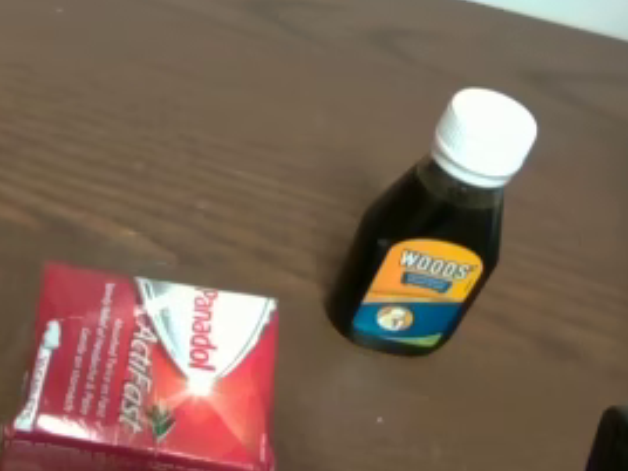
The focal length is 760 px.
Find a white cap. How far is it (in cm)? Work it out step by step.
Pixel: (488, 125)
Opposite edges: (441, 117), (523, 158)
Size in pixels = √((523 − 441)² + (158 − 117)²) = 92 px
True size ≈ 2.9 cm
Depth = focal length × true size / size in pixels = 760 × 2.9 / 92 = 24.0 cm
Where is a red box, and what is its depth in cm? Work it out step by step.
Pixel: (139, 427)
Opposite edges: (29, 375), (267, 412)
Size in pixels = √((267 − 29)² + (412 − 375)²) = 241 px
True size ≈ 7.6 cm
Depth = focal length × true size / size in pixels = 760 × 7.6 / 241 = 24.0 cm
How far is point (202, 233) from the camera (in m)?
0.346
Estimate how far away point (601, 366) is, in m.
0.327
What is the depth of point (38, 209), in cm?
33.8
